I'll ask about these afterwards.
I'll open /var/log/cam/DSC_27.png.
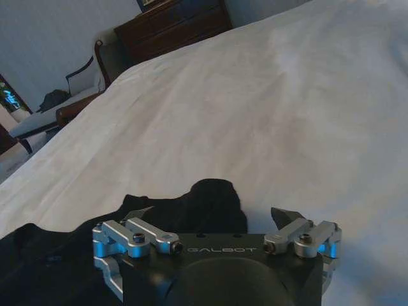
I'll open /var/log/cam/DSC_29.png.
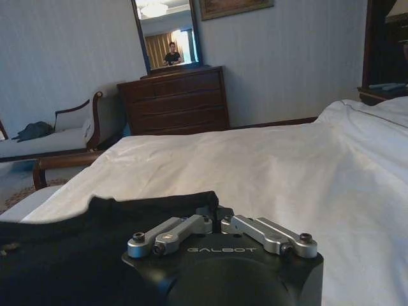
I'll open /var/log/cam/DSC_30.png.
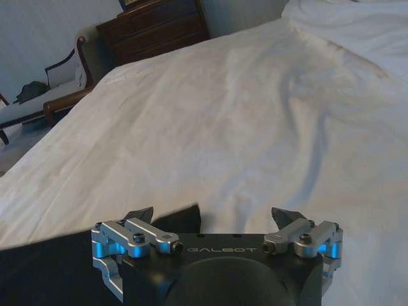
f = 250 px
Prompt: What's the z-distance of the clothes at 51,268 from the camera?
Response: 367 millimetres

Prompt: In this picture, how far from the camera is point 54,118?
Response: 1677 millimetres

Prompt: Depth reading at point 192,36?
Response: 2724 millimetres

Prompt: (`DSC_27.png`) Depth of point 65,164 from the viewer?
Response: 529 millimetres

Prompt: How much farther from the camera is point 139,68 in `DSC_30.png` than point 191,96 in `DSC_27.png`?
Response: 728 millimetres

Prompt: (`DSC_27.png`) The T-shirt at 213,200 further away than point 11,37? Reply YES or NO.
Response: NO

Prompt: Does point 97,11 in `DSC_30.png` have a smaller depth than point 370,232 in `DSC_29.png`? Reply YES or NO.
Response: NO

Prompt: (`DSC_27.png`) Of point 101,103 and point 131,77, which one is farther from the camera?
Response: point 131,77

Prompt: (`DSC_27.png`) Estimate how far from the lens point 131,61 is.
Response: 3047 millimetres

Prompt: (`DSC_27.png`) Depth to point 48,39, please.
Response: 3185 millimetres

